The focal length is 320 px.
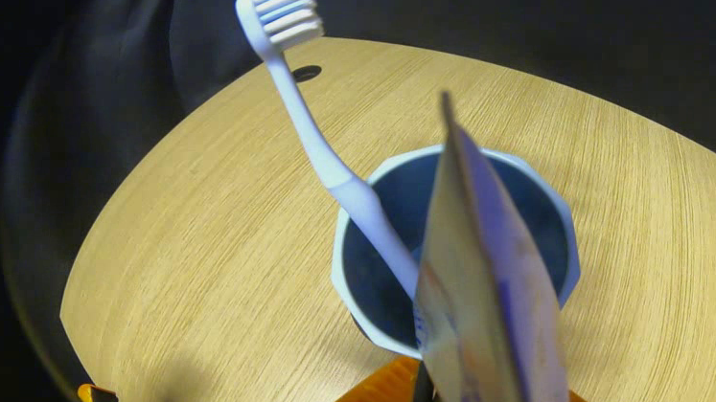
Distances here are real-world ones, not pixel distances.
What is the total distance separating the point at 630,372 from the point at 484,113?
33.0cm

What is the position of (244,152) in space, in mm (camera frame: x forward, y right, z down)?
(367, -146, -68)

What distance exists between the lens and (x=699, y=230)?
0.156 meters

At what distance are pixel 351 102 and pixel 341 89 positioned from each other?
0.047 metres

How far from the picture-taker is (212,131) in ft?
1.401

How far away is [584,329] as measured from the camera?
155 mm

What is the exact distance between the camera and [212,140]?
410mm

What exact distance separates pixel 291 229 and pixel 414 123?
0.182 metres

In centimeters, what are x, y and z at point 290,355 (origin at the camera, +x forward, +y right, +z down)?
(19.8, -5.8, 12.5)

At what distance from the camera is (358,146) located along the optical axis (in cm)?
32.2

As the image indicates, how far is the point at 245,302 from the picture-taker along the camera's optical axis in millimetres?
235

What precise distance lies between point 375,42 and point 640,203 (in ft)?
1.666

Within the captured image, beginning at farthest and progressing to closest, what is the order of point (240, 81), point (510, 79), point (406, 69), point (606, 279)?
1. point (240, 81)
2. point (406, 69)
3. point (510, 79)
4. point (606, 279)

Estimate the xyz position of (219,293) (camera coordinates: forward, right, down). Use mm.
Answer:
(247, -132, 88)

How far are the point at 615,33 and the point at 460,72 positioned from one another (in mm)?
226

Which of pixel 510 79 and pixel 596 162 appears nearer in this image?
pixel 596 162

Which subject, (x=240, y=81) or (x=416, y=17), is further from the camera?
(x=240, y=81)

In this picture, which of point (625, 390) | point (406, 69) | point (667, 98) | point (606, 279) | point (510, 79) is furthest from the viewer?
point (406, 69)

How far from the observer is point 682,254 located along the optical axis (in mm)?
152

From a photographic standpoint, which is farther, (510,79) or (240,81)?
(240,81)

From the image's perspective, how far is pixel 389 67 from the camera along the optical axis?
0.430 metres

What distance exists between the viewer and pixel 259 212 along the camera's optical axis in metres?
0.296

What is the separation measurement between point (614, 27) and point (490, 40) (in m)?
0.168
